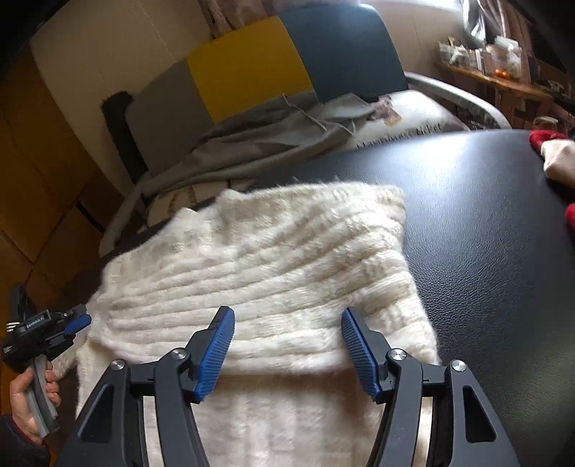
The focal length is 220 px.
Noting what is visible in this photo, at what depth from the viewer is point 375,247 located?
0.131 m

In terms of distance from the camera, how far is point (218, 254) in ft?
0.671

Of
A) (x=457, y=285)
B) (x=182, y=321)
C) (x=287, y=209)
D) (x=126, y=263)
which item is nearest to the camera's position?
(x=457, y=285)

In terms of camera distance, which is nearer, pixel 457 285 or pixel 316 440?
pixel 316 440

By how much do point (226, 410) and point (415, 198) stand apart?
0.246 metres

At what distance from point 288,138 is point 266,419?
1.972 feet

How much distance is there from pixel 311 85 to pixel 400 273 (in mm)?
762

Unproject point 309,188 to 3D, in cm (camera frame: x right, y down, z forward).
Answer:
(2.3, -6.3, 21.8)

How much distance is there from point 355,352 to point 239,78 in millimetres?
851

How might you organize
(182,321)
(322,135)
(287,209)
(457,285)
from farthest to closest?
(322,135)
(287,209)
(182,321)
(457,285)

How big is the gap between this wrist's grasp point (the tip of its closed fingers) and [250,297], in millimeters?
41

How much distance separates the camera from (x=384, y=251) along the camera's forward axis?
128 mm

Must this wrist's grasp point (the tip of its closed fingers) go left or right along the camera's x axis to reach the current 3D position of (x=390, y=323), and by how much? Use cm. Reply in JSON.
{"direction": "right", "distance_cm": 5.5}

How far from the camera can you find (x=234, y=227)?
0.231 metres

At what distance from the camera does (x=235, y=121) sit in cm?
61.8

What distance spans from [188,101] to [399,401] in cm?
94.2

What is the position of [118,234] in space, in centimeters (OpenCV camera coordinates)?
(-58.4, -5.9, 60.2)

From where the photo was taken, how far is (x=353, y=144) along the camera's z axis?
492mm

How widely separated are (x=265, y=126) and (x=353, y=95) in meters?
0.296

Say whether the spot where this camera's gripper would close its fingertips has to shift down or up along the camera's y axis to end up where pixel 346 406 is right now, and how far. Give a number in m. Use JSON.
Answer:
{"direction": "down", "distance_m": 0.052}

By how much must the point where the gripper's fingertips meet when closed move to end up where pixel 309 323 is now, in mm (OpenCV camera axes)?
(13, 8, 0)

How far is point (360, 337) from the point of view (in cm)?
8.9

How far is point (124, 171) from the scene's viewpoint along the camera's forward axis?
1.041 metres

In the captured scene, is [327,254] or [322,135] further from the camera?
[322,135]

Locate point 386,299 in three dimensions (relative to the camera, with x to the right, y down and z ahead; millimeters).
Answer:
(56, 27, 114)

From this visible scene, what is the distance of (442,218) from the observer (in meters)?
0.164

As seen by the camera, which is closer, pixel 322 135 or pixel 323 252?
pixel 323 252
